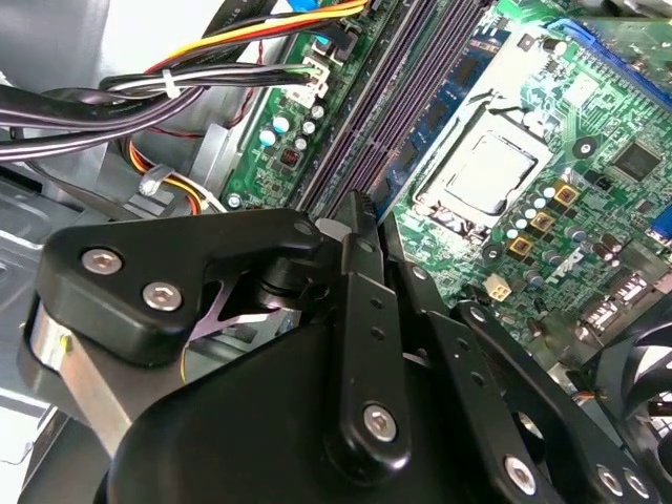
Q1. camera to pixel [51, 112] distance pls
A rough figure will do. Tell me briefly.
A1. I'd say 0.13 m.

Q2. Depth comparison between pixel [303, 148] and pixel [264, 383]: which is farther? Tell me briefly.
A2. Pixel [303, 148] is deeper.

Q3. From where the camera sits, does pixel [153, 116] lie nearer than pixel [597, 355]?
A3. Yes

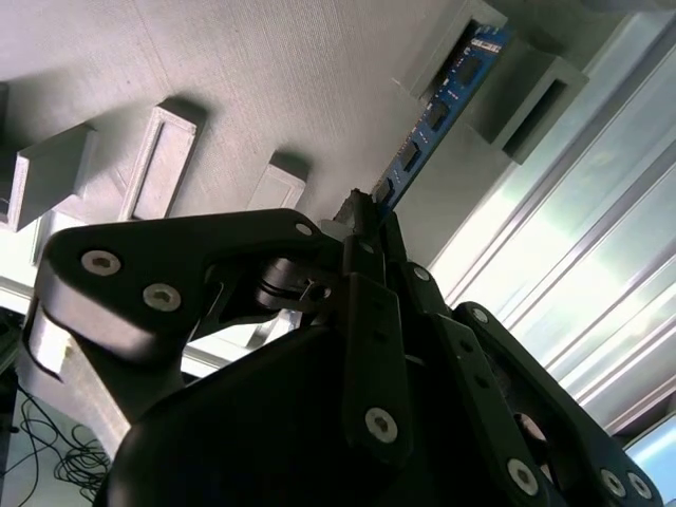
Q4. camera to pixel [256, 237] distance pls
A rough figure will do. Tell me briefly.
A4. I'd say 0.10 m.

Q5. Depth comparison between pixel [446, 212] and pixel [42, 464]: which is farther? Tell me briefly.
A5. Pixel [42, 464] is deeper.

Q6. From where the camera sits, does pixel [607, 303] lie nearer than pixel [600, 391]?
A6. Yes

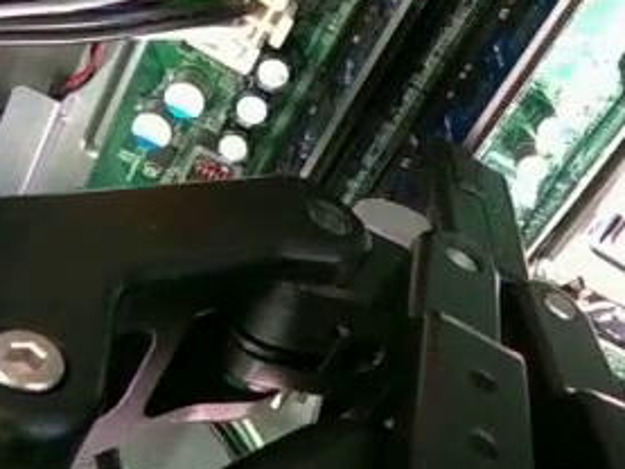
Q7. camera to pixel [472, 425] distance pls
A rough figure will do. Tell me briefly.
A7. I'd say 0.09 m.

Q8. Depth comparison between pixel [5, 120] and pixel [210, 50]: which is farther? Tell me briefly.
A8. Pixel [5, 120] is deeper.

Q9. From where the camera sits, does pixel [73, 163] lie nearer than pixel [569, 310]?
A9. No

